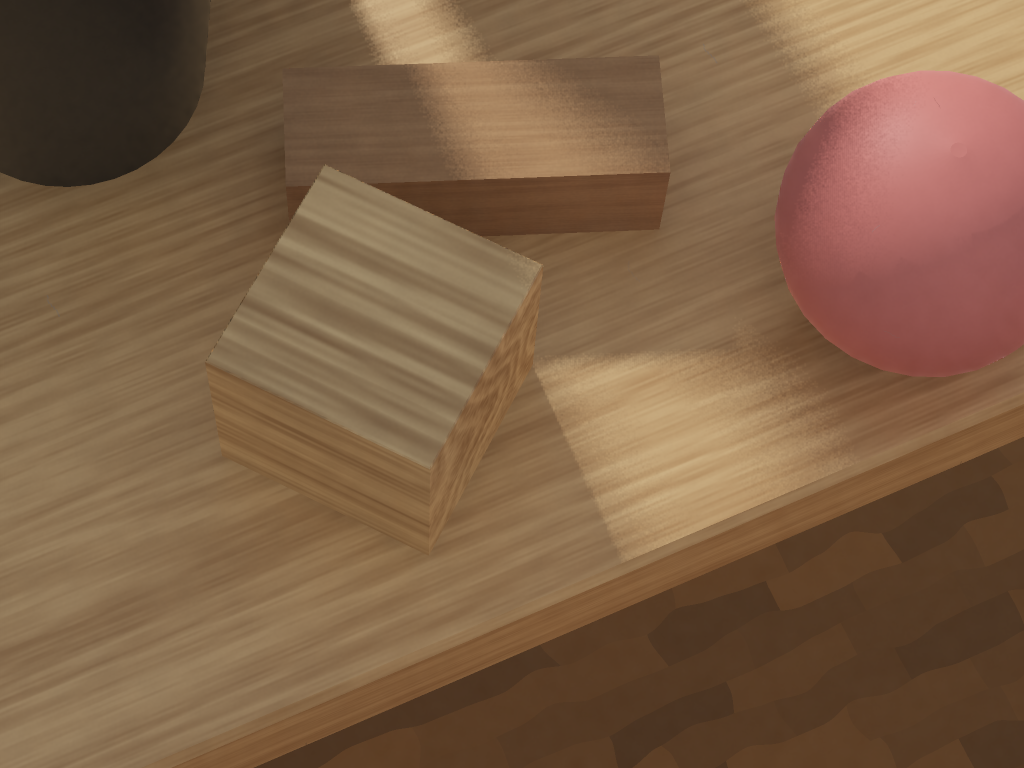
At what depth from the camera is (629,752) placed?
1.420 metres

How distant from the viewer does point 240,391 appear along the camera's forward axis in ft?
1.699

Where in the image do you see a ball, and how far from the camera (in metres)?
(910, 223), 0.519 metres

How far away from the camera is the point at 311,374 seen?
0.512 meters

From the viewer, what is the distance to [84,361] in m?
0.567

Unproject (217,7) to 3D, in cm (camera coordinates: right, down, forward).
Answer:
(-7.1, -9.0, 60.6)

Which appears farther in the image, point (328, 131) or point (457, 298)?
point (328, 131)

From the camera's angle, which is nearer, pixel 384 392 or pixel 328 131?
pixel 384 392

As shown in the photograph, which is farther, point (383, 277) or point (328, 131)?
point (328, 131)

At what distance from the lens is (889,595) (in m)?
1.463

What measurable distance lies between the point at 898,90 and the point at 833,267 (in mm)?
41

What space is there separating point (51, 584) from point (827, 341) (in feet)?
0.597

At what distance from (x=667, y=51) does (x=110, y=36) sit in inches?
5.85

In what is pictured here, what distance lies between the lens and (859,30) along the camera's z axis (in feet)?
2.001

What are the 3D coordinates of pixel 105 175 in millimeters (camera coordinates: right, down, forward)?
(-94, -48, 583)

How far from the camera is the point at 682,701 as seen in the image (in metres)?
1.433

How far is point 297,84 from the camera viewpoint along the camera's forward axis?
566 mm

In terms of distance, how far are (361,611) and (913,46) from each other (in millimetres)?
194
